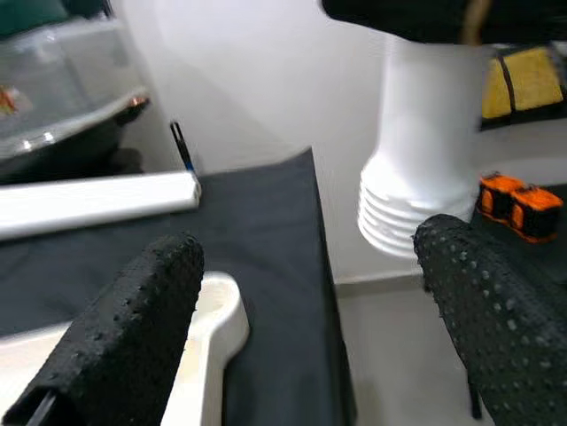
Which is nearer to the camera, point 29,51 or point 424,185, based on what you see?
point 424,185

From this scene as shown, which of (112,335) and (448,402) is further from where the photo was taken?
(448,402)

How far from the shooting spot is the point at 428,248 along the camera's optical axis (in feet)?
0.31

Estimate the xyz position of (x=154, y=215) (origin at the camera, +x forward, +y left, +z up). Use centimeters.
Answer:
(42.6, 16.0, -0.5)

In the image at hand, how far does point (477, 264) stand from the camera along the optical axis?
0.07 m

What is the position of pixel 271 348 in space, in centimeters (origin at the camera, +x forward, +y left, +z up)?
(22.6, 1.1, -8.7)

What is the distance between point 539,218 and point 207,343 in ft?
2.45

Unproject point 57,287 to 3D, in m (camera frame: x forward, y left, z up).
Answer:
(0.334, 0.218, -0.072)

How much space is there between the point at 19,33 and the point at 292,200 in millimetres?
534

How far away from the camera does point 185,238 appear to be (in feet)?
0.30

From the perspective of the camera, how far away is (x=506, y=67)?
0.70 metres

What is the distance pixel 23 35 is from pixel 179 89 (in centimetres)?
36.7

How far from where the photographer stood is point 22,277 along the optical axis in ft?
1.19

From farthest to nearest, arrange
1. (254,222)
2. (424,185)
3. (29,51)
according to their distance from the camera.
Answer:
1. (29,51)
2. (254,222)
3. (424,185)

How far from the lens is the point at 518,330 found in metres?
0.06

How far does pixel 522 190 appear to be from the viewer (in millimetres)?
762

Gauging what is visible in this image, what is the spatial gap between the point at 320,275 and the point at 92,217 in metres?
0.31

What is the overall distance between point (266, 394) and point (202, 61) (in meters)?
0.81

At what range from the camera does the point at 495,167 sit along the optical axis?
2.919 ft

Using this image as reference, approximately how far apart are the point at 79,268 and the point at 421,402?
83.0 cm

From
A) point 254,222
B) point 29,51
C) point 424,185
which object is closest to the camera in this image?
point 424,185

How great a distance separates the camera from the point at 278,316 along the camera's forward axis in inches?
9.75

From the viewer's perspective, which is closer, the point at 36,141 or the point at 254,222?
the point at 254,222
